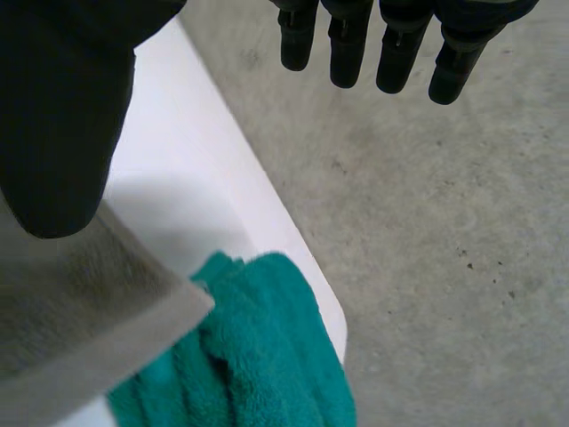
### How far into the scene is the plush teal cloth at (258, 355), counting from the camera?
7.1 inches

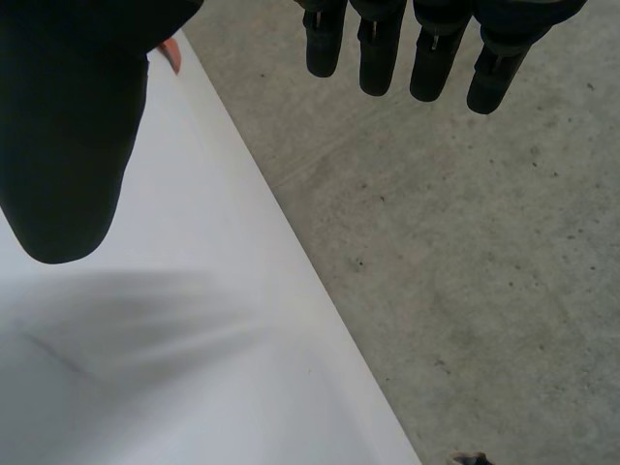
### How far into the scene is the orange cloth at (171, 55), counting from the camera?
23.8 inches

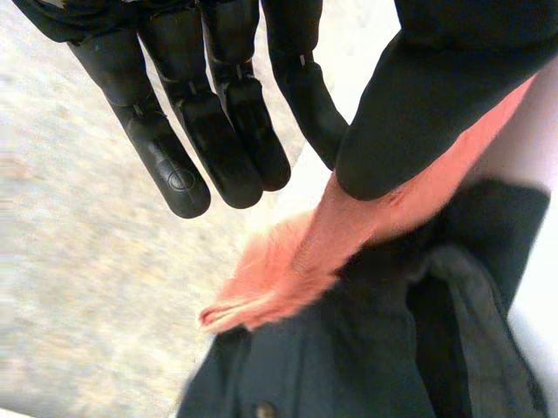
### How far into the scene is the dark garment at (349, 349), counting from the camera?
8.6 inches

